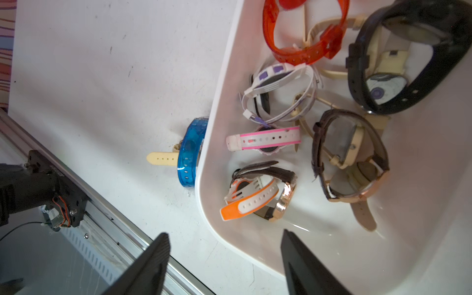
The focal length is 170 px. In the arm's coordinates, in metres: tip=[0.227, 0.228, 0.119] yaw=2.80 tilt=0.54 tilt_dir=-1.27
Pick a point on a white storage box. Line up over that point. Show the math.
White storage box: at (377, 261)
Going straight down, the gripper lands at: (250, 207)
Offset right in the picture ≈ 0.097 m
Offset up in the picture ≈ -0.031 m
Picture right, in the arm's axes = (cos(yaw), sin(yaw)) = (cos(2.80), sin(2.80)) = (-0.942, 0.335)
Picture up, in the arm's axes = (-sin(yaw), cos(yaw)) = (-0.335, -0.942)
Move = offset right × picture right + offset up × picture up = 0.097 × (-0.942, 0.335) + (-0.031) × (-0.335, -0.942) = (-0.081, 0.062) m
Target = tip + move = (0.227, 0.228) + (-0.081, 0.062) = (0.146, 0.290) m
Distance to move = √((-0.081)² + 0.062²) = 0.102 m
Lined up before the move (within 0.02 m)? 0.102 ≥ 0.02, so no
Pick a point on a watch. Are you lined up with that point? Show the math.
Watch: at (354, 182)
Going straight down, the gripper lands at: (250, 207)
Offset right in the picture ≈ 0.086 m
Offset up in the picture ≈ 0.022 m
Picture right, in the arm's axes = (cos(yaw), sin(yaw)) = (cos(2.80), sin(2.80)) = (-0.942, 0.335)
Picture up, in the arm's axes = (-sin(yaw), cos(yaw)) = (-0.335, -0.942)
Move = offset right × picture right + offset up × picture up = 0.086 × (-0.942, 0.335) + 0.022 × (-0.335, -0.942) = (-0.088, 0.008) m
Target = tip + move = (0.227, 0.228) + (-0.088, 0.008) = (0.139, 0.236) m
Distance to move = √((-0.088)² + 0.008²) = 0.088 m
Lined up (within 0.02 m)? 0.088 ≥ 0.02, so no
